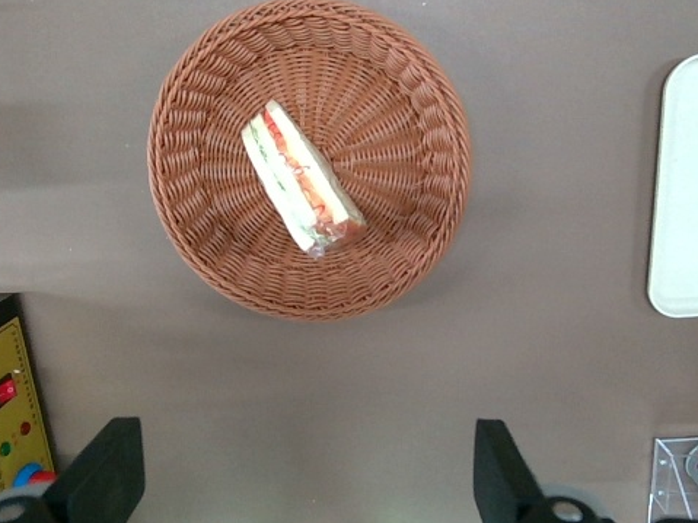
how far between the basket at (198, 123) and the sandwich at (303, 179)
13.7 cm
The basket — depth?
53.9 cm
Ignore everything else; how wide is the sandwich?
5.7 cm
Give me the depth of the sandwich.
47.8 cm
